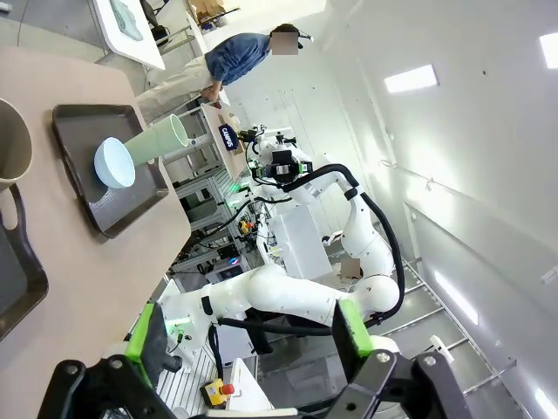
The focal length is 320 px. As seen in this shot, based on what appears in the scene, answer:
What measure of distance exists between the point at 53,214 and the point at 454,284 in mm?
3664

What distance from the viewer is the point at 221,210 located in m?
2.44

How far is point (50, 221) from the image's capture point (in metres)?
0.43

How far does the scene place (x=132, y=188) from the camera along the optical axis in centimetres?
73.2

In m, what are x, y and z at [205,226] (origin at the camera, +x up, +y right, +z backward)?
(-0.084, -0.546, -2.535)

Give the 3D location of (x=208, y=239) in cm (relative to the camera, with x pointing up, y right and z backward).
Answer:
(-19.9, -54.0, -264.0)

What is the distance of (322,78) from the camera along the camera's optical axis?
4.91 m

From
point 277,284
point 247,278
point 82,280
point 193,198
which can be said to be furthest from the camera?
point 193,198

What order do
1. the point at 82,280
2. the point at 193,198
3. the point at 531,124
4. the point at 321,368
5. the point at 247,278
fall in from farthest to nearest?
the point at 321,368, the point at 193,198, the point at 531,124, the point at 247,278, the point at 82,280

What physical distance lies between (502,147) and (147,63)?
2.24 m

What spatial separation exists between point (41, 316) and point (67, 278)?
9.2 cm

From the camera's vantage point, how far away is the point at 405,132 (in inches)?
132.08

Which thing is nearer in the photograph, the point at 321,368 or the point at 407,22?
the point at 407,22

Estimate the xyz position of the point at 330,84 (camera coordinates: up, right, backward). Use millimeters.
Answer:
(2208, 964, -4944)

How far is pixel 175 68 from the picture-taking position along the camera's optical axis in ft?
12.90

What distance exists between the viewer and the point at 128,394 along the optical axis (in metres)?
0.08

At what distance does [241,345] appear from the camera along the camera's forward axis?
2.43 metres

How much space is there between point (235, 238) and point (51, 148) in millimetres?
1997

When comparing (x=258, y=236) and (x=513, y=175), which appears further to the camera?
(x=258, y=236)

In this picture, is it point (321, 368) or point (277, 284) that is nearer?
point (277, 284)

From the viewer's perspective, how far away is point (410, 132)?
323.9 cm

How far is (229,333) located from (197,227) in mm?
902

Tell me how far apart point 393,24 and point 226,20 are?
2707 mm
